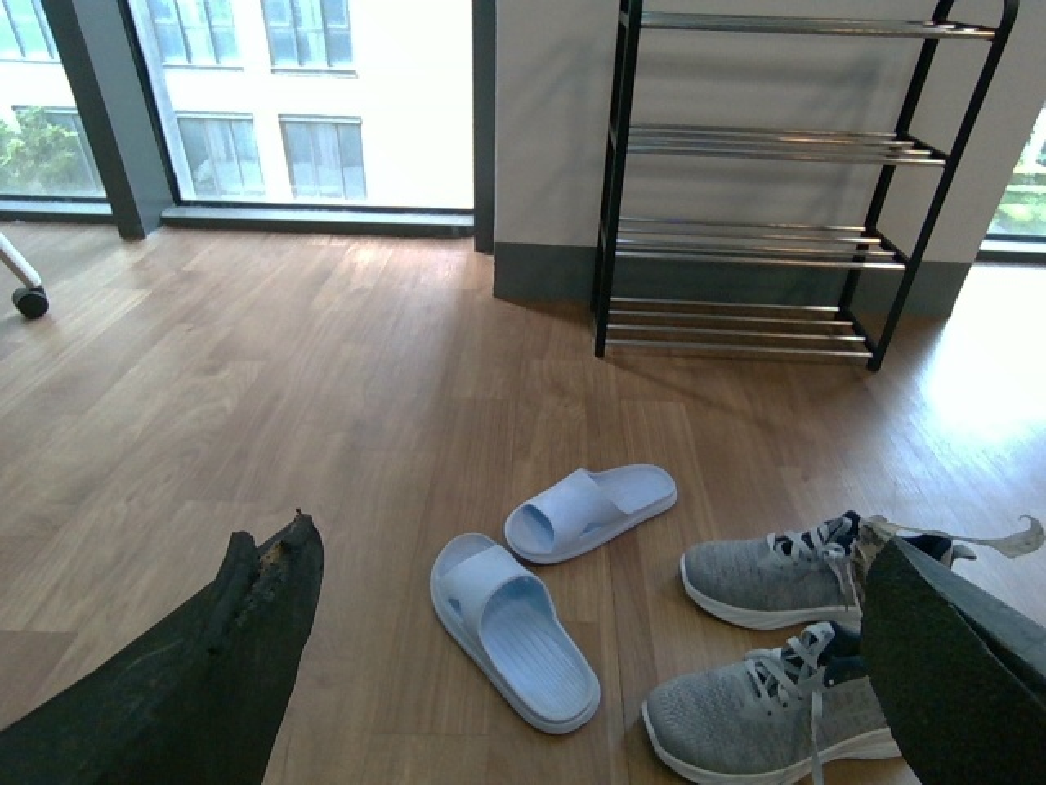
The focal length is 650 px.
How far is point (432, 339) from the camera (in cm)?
120.7
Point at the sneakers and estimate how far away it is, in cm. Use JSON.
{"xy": [768, 573], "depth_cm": 68.1}
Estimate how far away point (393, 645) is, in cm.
67.3
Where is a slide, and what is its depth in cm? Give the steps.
Position in the image: (515, 628)
Opposite edges: (445, 548), (590, 718)
Size in the image = √((590 - 445)² + (718 - 548)²) = 223 px
Physical size ≈ 23.9 cm
Distance = focal length × physical size / size in the image = 650 × 23.9 / 223 = 69.7 cm
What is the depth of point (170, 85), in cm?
159.7
